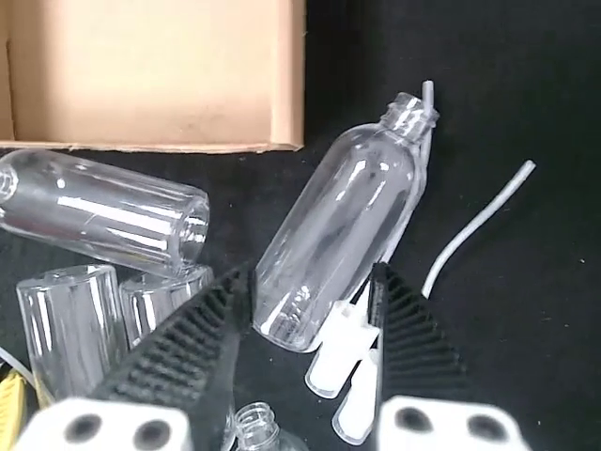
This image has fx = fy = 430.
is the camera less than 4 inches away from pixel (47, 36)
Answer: No.
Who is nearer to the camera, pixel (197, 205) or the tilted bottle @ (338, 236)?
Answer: The tilted bottle @ (338, 236).
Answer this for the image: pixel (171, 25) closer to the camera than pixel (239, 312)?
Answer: No.
